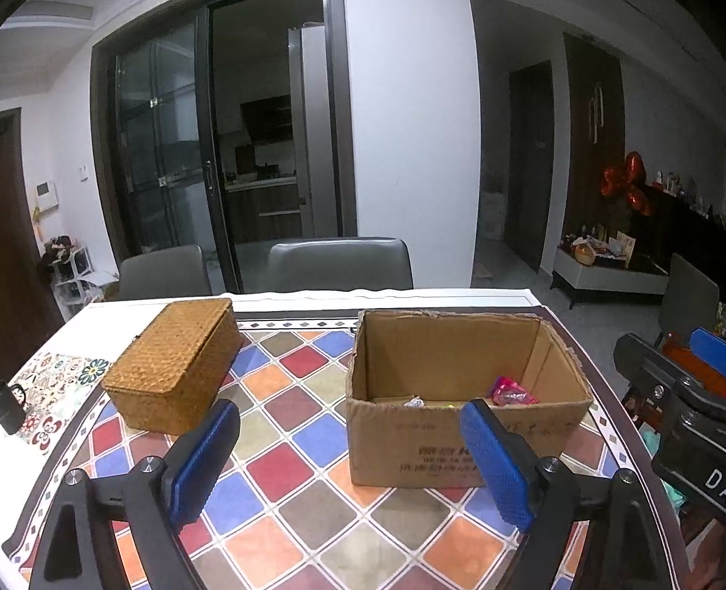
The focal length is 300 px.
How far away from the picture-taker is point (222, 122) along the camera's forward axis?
293.8 cm

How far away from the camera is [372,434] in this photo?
24.1cm

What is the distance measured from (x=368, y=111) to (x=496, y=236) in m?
2.760

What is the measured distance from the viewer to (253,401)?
1.379 ft

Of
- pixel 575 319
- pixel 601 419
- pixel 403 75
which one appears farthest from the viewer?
pixel 575 319

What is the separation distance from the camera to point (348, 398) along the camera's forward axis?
0.759 ft

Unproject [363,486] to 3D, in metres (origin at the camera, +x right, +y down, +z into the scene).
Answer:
(0.002, 0.217, 0.298)

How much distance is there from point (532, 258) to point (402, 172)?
2117 mm

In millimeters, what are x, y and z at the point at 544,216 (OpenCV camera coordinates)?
(1713, -772, 2449)

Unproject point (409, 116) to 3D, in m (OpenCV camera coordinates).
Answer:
(0.212, -0.803, 1.182)

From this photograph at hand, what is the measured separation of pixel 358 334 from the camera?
0.312 meters

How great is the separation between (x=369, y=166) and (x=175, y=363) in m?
1.193

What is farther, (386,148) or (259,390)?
(386,148)

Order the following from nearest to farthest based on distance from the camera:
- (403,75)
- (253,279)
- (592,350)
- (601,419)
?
(601,419), (403,75), (592,350), (253,279)

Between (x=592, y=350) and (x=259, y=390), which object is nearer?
(x=259, y=390)

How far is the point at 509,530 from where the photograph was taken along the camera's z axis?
226 mm

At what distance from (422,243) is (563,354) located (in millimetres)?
1229

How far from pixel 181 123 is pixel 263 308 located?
1.368 metres

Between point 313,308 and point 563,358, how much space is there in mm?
517

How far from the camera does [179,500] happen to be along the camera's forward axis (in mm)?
53

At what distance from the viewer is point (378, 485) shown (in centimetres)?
28.9

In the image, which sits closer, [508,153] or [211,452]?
[211,452]

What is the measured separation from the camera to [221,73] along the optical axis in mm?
2617
